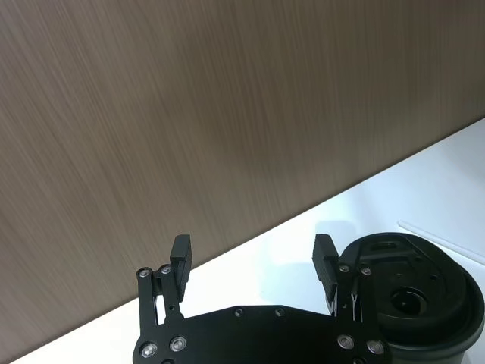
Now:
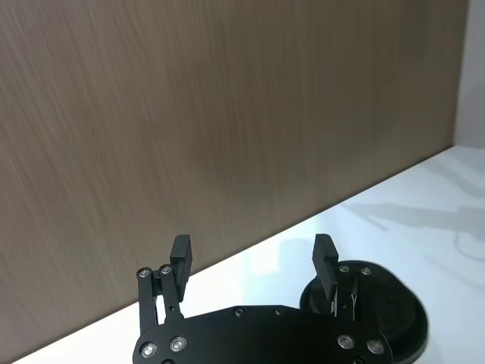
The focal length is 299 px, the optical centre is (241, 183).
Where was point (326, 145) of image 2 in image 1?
[356, 112]
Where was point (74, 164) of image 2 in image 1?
[84, 146]
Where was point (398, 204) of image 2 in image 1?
[442, 173]
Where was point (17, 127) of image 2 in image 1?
[22, 110]
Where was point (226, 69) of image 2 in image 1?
[237, 33]
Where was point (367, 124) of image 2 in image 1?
[401, 86]
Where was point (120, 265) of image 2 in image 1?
[140, 249]
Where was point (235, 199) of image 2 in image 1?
[257, 176]
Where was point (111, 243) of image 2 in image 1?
[130, 227]
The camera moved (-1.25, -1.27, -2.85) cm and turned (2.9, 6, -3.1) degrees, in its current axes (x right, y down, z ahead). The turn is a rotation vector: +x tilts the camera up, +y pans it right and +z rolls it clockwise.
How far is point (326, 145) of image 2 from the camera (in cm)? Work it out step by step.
Match in image 1: (356, 112)
Lens distortion: small
With the camera's turn undone = (356, 112) rotated by (-2.9, -6, 3.1) degrees = (323, 135)
Shift in y = 135 − 145 = -10 px
Pixels from centre = 135 − 183 = -48 px
Depth = (focal length × move down − pixels from centre × move ahead) / shift = (299 × (-1.27) − (-48) × (-2.85)) / (-10) = (-379.73 − 136.8) / (-10) = -516.53 / (-10) = 51.7 cm
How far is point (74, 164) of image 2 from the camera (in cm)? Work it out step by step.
Match in image 1: (84, 146)
Lens distortion: small
With the camera's turn undone = (84, 146) rotated by (-2.9, -6, 3.1) degrees = (45, 150)
Shift in x = 45 − 74 = -29 px
Pixels from centre = 45 − 241 = -196 px
Depth = (focal length × move right − pixels from centre × move ahead) / shift = (299 × (-1.25) − (-196) × (-2.85)) / (-29) = (-373.75 − 558.6) / (-29) = -932.35 / (-29) = 32.1 cm
